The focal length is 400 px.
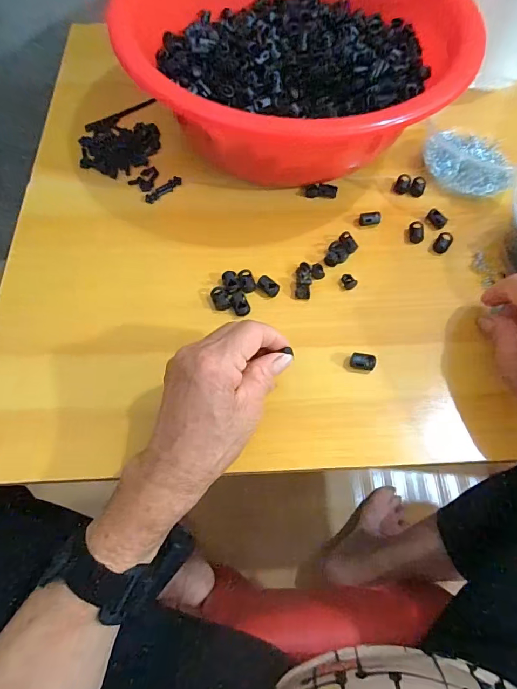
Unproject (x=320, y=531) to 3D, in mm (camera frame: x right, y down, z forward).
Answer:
(113, 343, 729)

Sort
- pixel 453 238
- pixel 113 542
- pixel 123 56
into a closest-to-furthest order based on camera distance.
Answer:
1. pixel 113 542
2. pixel 123 56
3. pixel 453 238

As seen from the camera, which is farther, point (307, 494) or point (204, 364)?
point (307, 494)

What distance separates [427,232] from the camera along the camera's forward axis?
392 millimetres

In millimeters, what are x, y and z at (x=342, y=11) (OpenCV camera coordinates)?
(92, -362, 431)

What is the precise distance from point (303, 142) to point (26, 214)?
10.76 inches

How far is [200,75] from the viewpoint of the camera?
1.267 ft

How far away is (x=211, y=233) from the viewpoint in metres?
0.39

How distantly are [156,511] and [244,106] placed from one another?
1.250 ft

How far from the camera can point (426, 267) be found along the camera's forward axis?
0.38 m

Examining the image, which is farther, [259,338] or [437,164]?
[437,164]

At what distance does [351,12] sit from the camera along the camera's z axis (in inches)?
17.19

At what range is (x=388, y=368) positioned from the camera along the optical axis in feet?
1.11

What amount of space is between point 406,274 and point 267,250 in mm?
133

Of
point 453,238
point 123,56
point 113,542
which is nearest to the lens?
point 113,542

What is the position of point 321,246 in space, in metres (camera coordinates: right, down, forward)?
(0.062, -0.096, 0.386)

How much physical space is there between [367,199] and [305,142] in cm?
9.4

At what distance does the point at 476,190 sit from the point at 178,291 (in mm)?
316

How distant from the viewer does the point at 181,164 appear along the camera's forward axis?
0.42 meters

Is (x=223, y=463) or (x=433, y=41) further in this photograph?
(x=433, y=41)

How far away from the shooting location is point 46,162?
422 mm

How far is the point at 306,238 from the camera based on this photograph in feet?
1.29

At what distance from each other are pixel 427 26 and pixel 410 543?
643 mm
